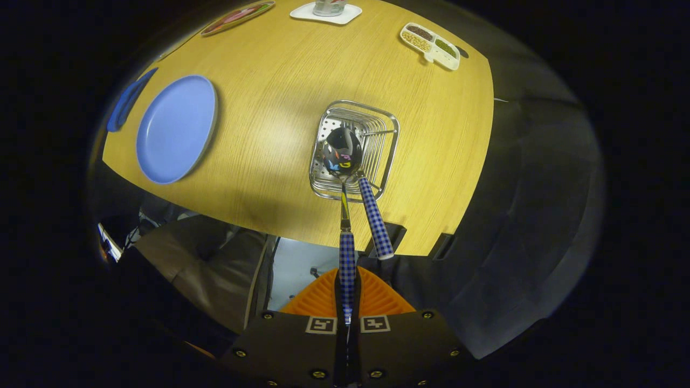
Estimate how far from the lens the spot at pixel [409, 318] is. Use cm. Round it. 6 centimeters.
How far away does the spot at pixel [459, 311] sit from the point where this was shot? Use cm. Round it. 46 centimeters.
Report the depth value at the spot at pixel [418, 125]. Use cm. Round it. 25 centimeters.
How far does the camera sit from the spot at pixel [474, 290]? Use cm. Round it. 46 centimeters.
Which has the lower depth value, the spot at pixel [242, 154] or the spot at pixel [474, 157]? The spot at pixel [242, 154].
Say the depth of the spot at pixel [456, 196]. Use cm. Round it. 31 centimeters.
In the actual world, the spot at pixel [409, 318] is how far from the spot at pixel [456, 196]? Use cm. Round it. 32 centimeters.
